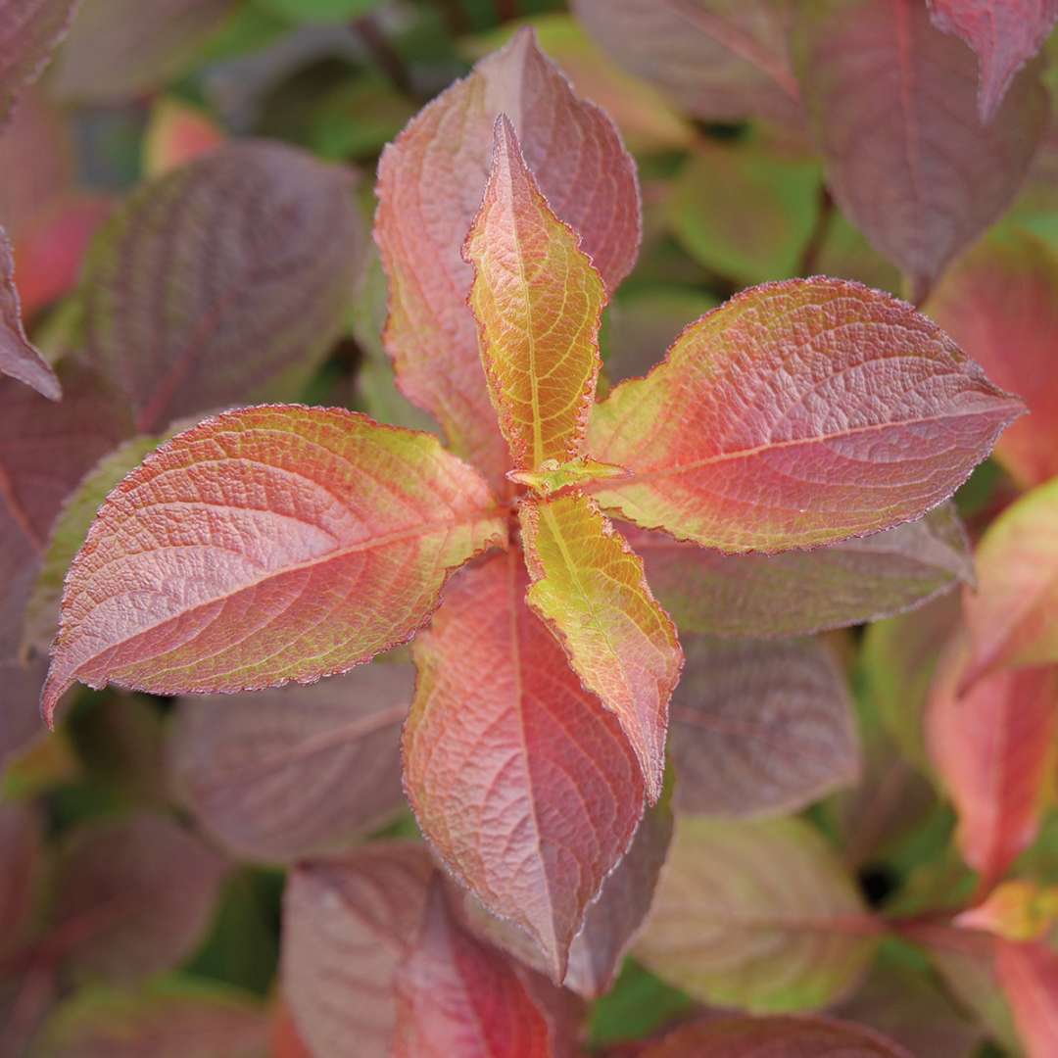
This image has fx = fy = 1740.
What's the camera depth reading for the leaf at x=266, y=554? I need it in inches. A rough figure will do.

8 inches.

Determine whether the surface at x=794, y=654 or the pair of opposite leaves at x=413, y=512 is closer to the camera.

The pair of opposite leaves at x=413, y=512.

What's the z-distance of the surface at x=355, y=592 from the camera? I need it in inches. A rough figure will do.

8 inches.

What distance separates the surface at x=511, y=646 from the camera? I need it in inches. A rough figure will do.

9 inches.

Where along the depth axis is the surface at x=213, y=265, counting from the camera? I need it in inches. A rough figure will do.

12 inches.

